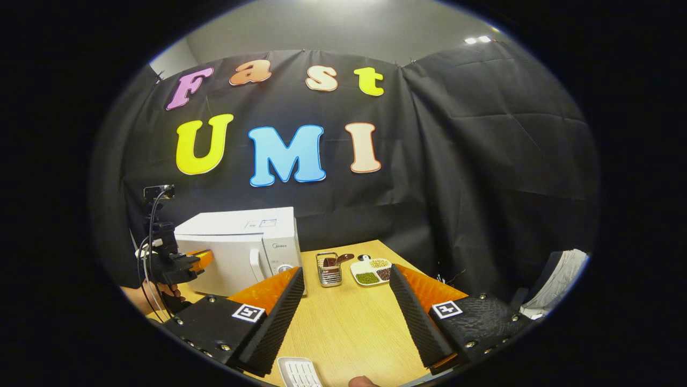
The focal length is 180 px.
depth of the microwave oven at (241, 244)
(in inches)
It's about 13.5 inches away.
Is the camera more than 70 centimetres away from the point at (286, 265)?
Nope
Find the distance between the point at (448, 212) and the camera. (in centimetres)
The point at (448, 212) sits about 78.1 centimetres away.
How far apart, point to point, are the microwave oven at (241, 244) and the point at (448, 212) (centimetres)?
~90.2 centimetres
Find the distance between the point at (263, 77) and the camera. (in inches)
It's about 24.8 inches away.
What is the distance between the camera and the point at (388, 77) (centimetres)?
Estimated at 89.3 centimetres.
